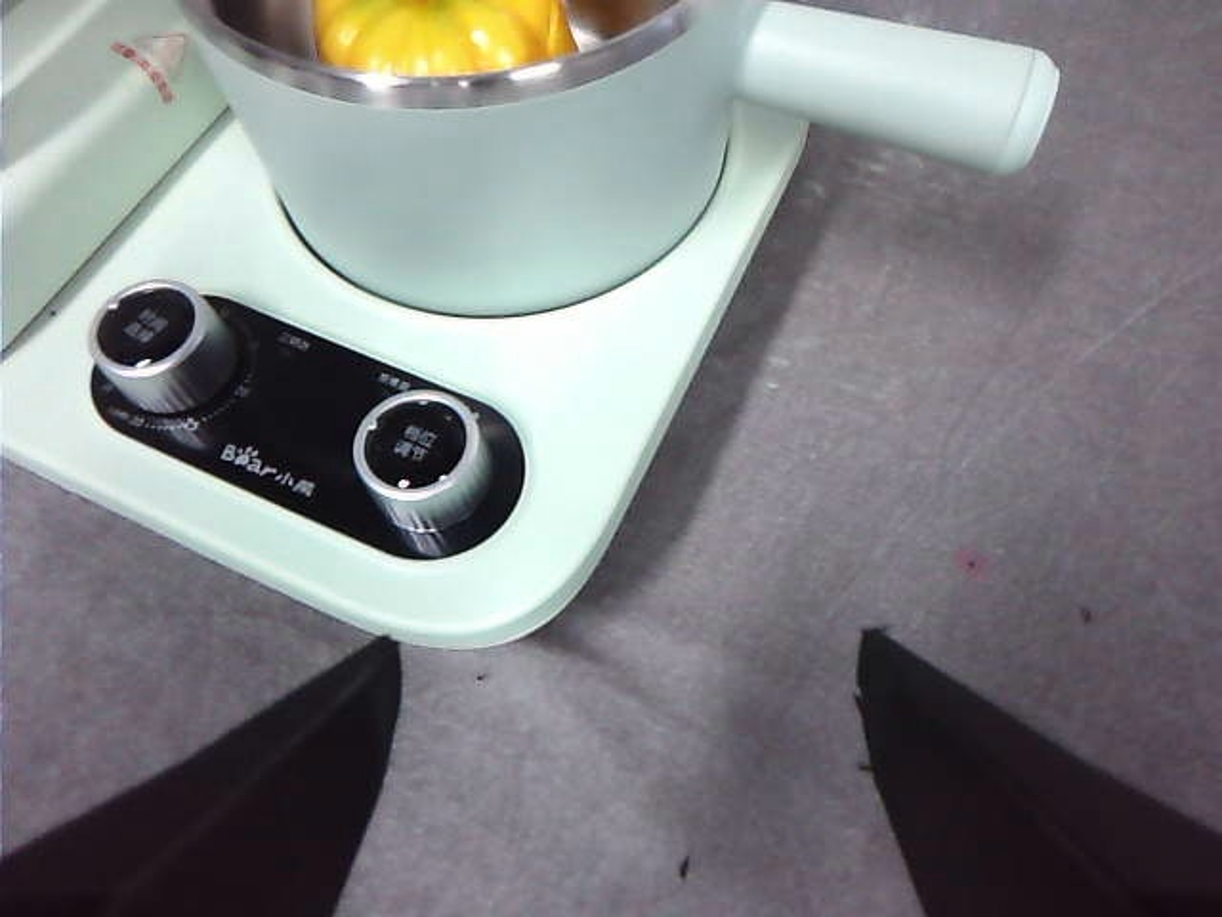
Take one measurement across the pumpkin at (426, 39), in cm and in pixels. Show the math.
Real size ≈ 7.6 cm
Endpoints: (317, 39), (573, 39)
Size in the image = 573 - 317 = 256 px
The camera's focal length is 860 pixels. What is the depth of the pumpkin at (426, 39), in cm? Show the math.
Depth = focal length · real size / size in the image = 860 · 7.6 / 256 = 25.5 cm
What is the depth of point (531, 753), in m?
0.260
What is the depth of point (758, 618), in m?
0.278
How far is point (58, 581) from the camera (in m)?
0.285
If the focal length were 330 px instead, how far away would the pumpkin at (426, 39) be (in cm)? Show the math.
Depth = focal length · real size / size in the image = 330 · 7.6 / 256 = 9.8 cm
